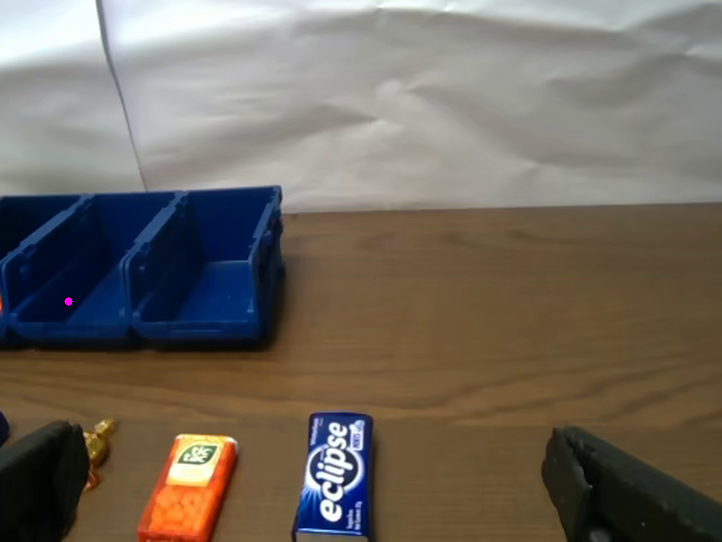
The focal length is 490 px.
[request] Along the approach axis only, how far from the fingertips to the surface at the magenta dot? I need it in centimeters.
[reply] ~29.8 cm
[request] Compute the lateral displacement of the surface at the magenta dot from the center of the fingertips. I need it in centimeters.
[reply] left: 23.1 cm
